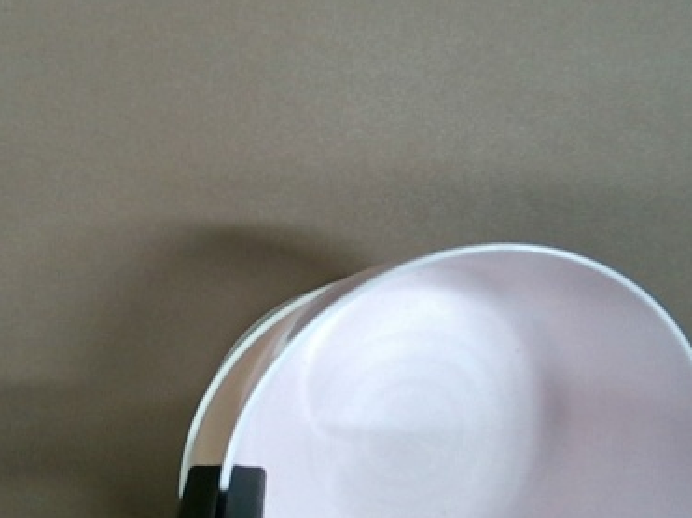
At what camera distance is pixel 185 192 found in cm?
21.1

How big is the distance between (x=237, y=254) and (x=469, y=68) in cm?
9.3

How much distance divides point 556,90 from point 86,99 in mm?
148

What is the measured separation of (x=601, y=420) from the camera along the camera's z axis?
19.8 centimetres

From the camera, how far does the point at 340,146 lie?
0.733 ft

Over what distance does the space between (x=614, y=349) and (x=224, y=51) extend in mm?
134

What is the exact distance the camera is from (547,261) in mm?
178

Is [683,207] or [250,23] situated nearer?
[250,23]

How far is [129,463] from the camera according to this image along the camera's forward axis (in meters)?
0.22

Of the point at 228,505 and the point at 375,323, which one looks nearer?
the point at 228,505

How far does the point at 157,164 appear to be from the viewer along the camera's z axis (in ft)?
0.68

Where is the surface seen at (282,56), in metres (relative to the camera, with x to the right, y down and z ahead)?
(-0.019, -0.060, 0.214)

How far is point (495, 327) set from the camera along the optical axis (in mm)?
207

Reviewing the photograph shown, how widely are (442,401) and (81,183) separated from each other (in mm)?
122

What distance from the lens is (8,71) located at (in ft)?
0.63

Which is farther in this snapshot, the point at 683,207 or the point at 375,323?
the point at 683,207

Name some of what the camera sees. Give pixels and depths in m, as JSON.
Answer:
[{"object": "white bowl", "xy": [226, 388], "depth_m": 0.206}]

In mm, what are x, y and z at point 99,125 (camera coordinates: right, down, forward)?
(-71, -38, 201)
